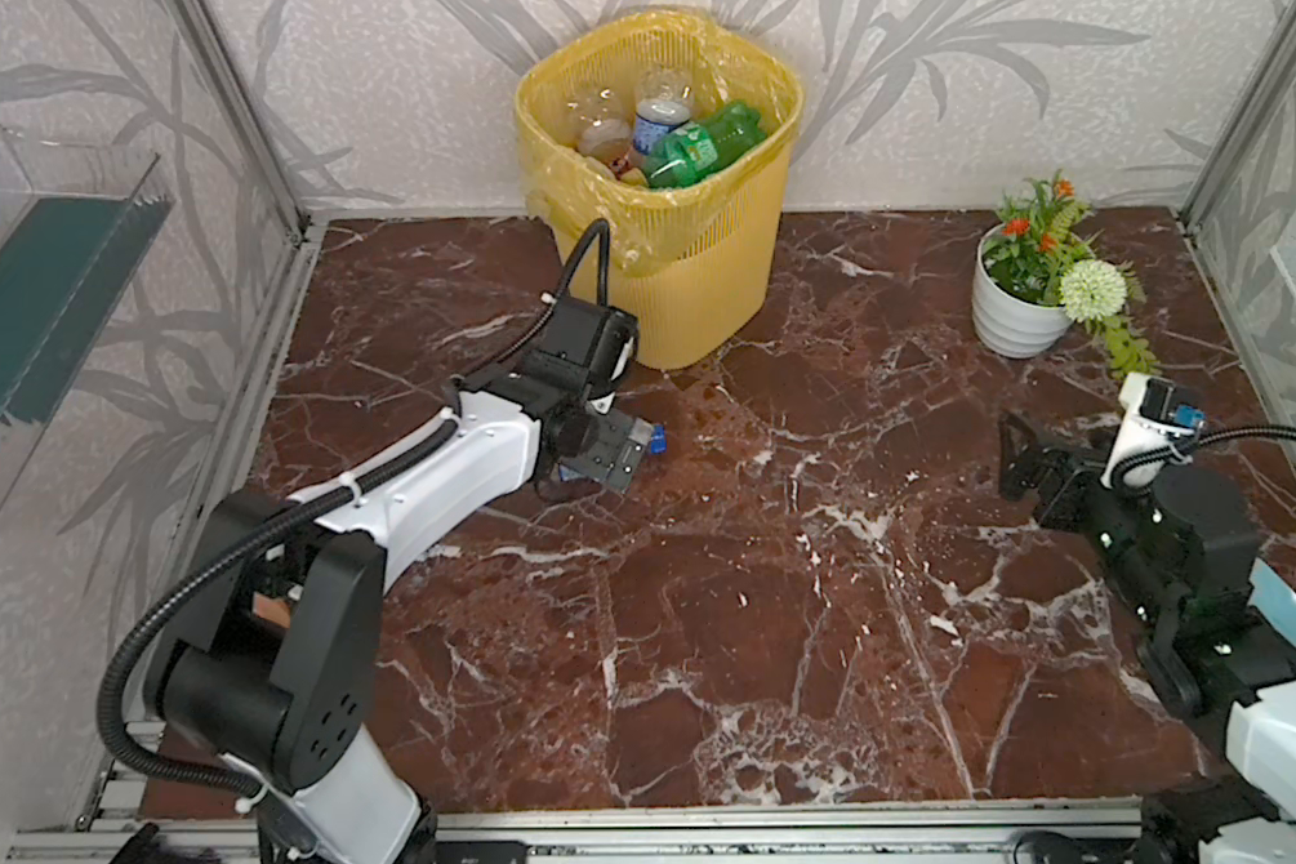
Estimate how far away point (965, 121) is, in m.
1.171
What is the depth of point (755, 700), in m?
0.851
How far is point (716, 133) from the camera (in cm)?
95.8
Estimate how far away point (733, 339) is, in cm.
110.9
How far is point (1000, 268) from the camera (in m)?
1.066
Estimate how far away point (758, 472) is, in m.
0.997
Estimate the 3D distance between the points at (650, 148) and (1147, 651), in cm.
63.9
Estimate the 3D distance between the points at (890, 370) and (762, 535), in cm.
25.3
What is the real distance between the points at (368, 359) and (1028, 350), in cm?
75.4
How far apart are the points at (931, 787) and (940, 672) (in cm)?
9.8
